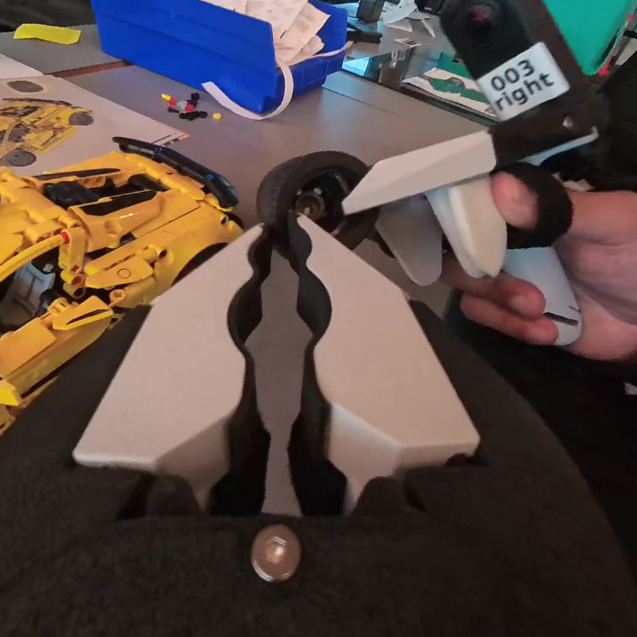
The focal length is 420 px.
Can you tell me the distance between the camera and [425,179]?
153 millimetres

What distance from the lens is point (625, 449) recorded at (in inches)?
8.78

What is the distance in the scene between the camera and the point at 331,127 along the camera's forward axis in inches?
19.36

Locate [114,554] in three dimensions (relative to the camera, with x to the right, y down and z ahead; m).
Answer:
(-0.025, 0.027, 0.052)

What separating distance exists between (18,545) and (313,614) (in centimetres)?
3.9

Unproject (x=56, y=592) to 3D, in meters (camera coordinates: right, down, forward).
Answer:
(-0.030, 0.030, 0.049)

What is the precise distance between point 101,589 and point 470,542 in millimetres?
44

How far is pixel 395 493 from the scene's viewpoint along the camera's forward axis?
2.53 inches

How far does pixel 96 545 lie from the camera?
5.3 cm

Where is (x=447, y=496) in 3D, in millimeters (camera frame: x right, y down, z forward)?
(18, 24, 65)

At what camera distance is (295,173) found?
14.2cm

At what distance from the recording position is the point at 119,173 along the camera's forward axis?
0.233 metres

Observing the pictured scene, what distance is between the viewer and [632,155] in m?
0.990

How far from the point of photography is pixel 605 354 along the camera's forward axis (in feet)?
0.819
